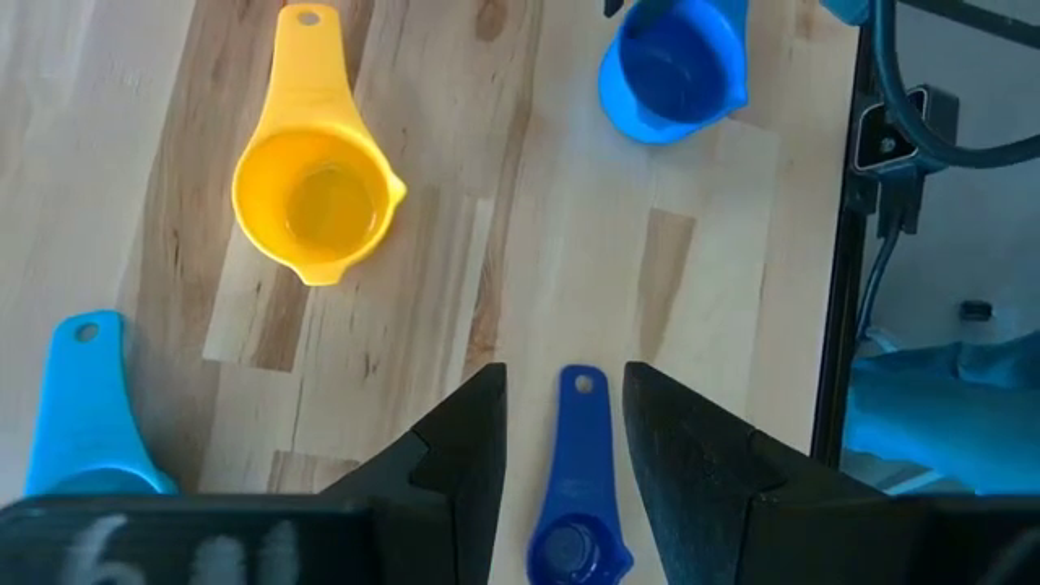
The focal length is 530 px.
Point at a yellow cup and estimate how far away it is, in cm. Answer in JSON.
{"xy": [316, 189], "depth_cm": 28.0}
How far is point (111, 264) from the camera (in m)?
0.26
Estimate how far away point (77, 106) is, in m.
0.26
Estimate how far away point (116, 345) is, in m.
0.25
